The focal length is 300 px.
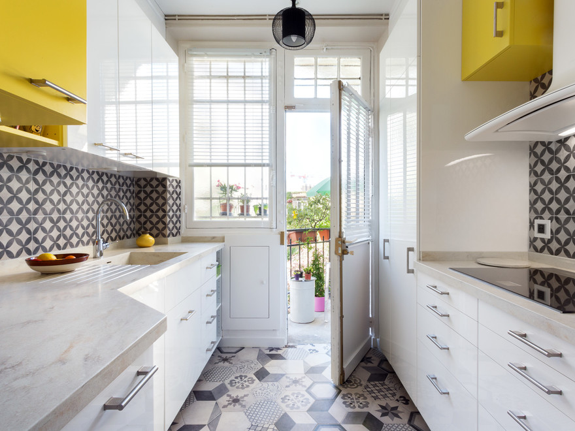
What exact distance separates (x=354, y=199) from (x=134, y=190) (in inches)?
71.6

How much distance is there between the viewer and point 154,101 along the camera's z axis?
6.61ft

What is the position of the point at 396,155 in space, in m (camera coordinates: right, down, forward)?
(0.76, -0.41, 2.08)

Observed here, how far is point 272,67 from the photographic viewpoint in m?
2.69

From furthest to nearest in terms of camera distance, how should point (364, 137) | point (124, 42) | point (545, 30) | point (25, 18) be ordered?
point (364, 137), point (124, 42), point (545, 30), point (25, 18)

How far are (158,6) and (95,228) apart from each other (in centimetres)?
188

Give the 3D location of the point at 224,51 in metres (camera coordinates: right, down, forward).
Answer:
(-0.56, -1.45, 2.66)

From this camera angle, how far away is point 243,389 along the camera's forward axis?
199 cm

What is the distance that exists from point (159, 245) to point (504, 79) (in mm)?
2621

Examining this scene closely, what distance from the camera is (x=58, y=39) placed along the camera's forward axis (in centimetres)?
102

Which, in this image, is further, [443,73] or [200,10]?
[200,10]

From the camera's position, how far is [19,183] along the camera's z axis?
1439mm

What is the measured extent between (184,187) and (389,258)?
6.08 ft

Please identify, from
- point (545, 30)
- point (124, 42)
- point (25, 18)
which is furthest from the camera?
point (124, 42)

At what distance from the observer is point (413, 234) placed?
5.88ft

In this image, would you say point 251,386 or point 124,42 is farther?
point 251,386

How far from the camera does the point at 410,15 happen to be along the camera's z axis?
187 centimetres

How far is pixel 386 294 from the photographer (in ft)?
7.57

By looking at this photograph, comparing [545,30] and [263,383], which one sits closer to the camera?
[545,30]

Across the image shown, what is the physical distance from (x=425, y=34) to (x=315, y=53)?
118cm

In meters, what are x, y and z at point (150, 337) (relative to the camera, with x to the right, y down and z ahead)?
(-0.33, 0.29, 0.72)

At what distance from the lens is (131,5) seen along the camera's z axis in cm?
172

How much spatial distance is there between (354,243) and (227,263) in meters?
1.15
